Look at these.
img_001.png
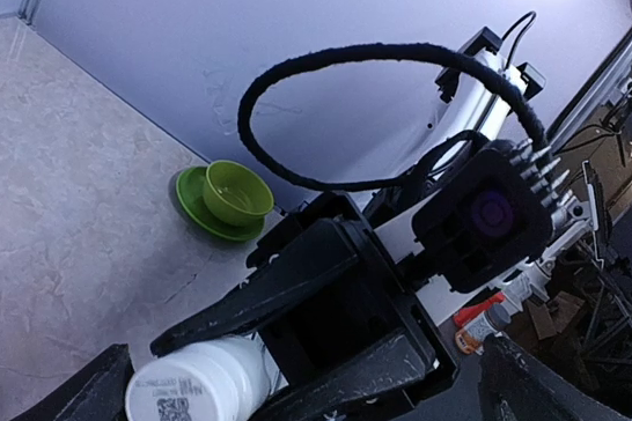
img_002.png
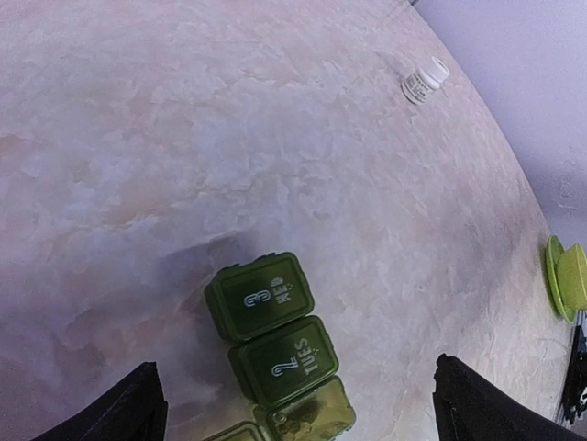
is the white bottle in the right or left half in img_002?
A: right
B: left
A
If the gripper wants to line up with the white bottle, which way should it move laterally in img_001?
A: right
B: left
B
